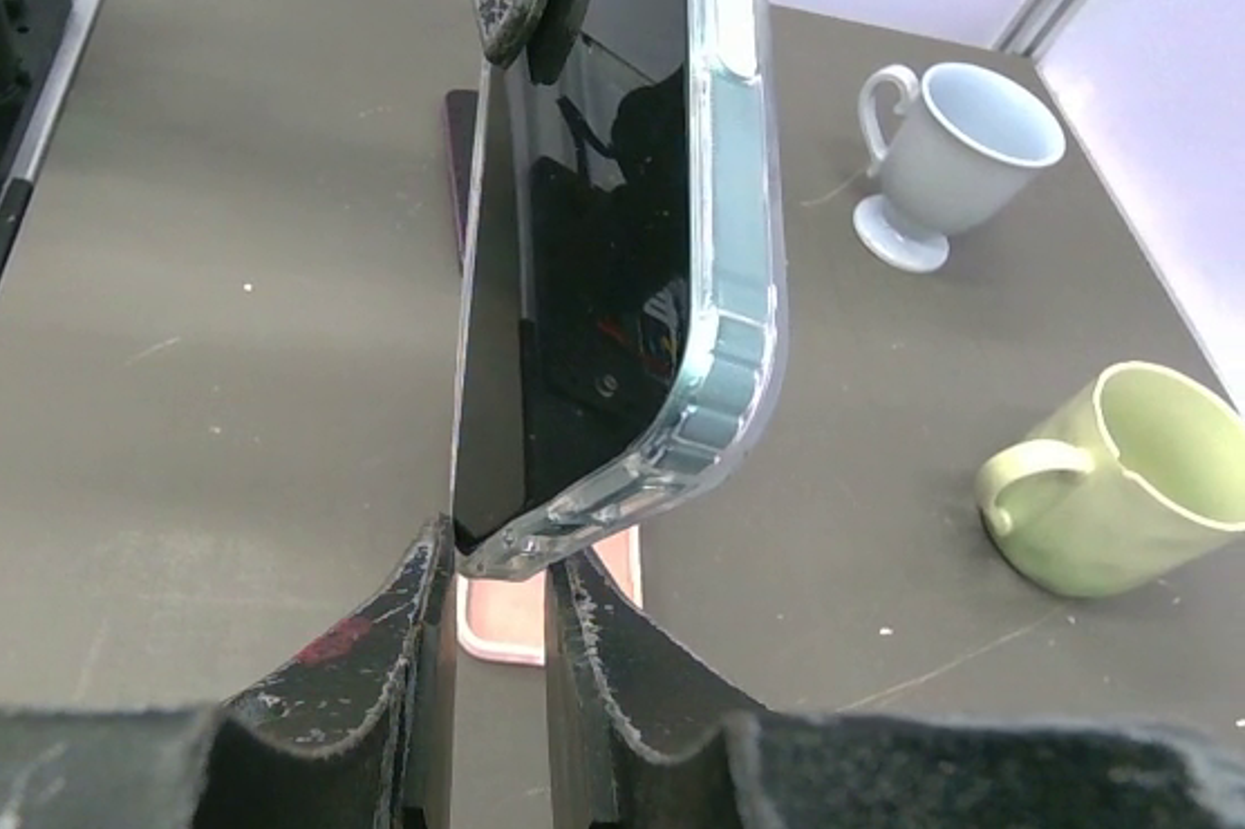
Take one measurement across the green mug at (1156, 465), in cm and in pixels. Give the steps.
Actual span ≈ 11.8 cm
Opposite edges: (1021, 571), (1231, 408)
Span in pixels = sqrt((1231 - 1021)^2 + (571 - 408)^2) = 266 px
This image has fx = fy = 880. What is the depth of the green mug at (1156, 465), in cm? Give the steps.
Distance from the camera = focal length * actual span / span in pixels = 880 * 11.8 / 266 = 39.0 cm
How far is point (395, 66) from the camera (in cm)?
53.4
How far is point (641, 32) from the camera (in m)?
0.111
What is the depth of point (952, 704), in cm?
38.3
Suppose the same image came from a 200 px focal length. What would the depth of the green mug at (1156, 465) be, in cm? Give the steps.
Distance from the camera = focal length * actual span / span in pixels = 200 * 11.8 / 266 = 8.9 cm
